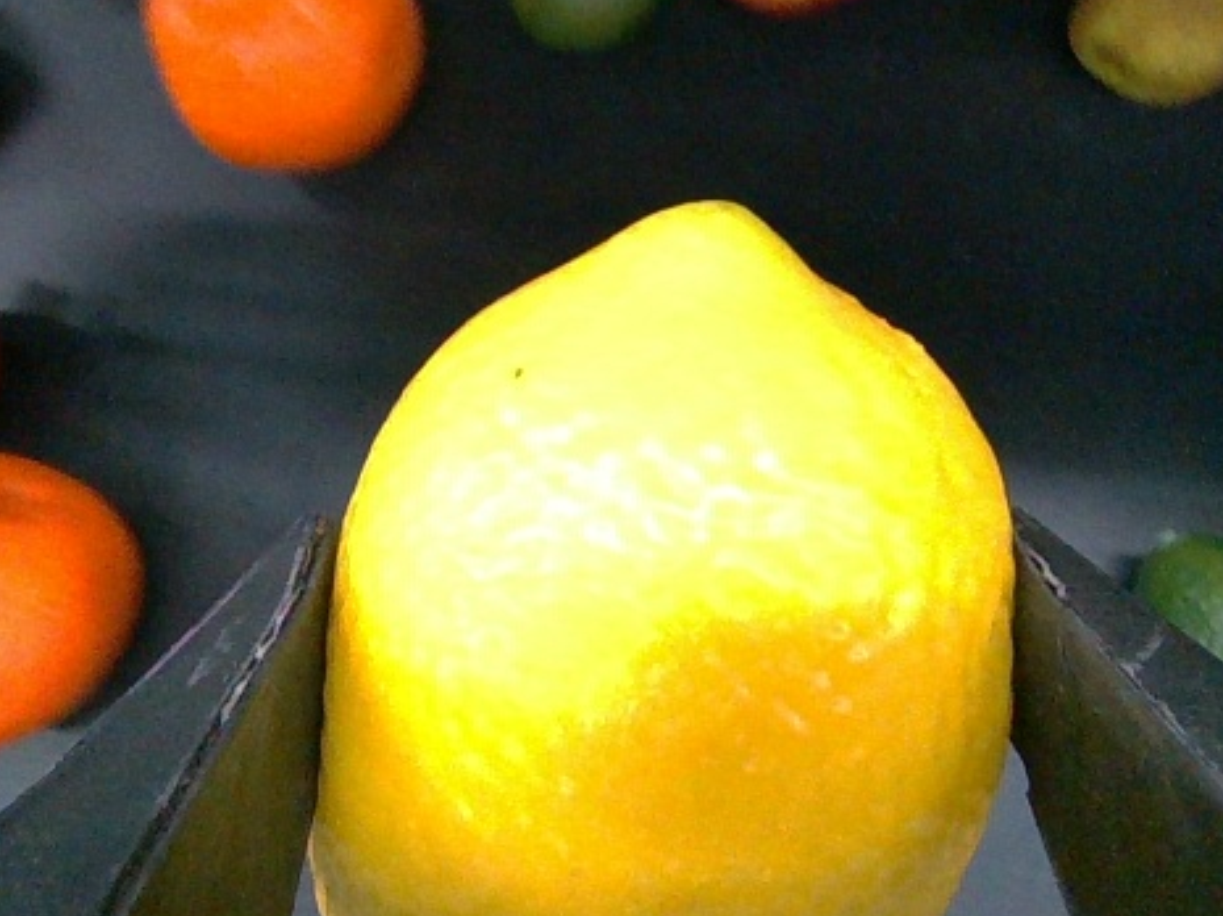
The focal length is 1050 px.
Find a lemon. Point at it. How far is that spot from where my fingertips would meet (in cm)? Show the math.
Where the fingertips would meet: at (650, 552), depth: about 10.0 cm
Lemon: at (661, 596), depth: about 7.8 cm
Ahead = object depth - fingertip depth = 7.8 - 10.0 = -2.2 cm
Right of the fingertips: about -0.1 cm
Down from the fingertips: about -0.2 cm
Straight-line distance = sqrt(ahead^2 + right^2 + down^2) = sqrt((-2.2)^2 + (-0.1)^2 + (-0.2)^2) = 2.2 cm
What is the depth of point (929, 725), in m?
0.078
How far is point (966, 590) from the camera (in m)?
0.082
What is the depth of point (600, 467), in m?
0.081
